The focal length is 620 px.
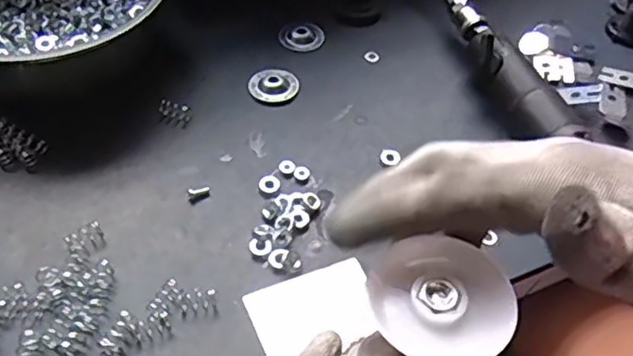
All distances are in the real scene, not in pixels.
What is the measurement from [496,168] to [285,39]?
0.360 meters

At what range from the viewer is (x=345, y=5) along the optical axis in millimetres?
567

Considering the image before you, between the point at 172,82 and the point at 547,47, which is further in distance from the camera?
the point at 547,47

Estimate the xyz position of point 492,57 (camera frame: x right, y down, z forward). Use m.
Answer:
(0.135, -0.093, 0.476)

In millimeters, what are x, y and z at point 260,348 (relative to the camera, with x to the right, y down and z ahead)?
(-31, 95, 345)

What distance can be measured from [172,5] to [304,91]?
0.523 ft

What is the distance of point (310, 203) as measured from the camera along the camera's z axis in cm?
41.5

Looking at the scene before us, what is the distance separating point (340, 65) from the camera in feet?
1.706

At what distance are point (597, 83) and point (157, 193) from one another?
1.184 ft

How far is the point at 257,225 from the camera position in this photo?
0.404 metres

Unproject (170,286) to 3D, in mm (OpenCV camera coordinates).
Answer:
(-85, 63, 363)

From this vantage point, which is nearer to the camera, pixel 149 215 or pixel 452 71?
pixel 149 215

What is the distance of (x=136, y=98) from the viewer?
473mm

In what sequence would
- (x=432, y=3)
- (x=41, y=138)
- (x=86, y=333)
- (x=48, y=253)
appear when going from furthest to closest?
(x=432, y=3) > (x=41, y=138) > (x=48, y=253) > (x=86, y=333)

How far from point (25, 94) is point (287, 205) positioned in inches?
8.45

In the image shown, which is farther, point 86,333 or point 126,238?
point 126,238

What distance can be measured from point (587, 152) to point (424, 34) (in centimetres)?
38.5

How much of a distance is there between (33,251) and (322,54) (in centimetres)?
27.5

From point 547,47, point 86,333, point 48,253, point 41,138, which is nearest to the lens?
point 86,333

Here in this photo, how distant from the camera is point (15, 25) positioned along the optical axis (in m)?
0.475

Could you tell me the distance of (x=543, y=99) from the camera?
17.73 inches

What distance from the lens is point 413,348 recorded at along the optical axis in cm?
19.8

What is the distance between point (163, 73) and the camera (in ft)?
1.605
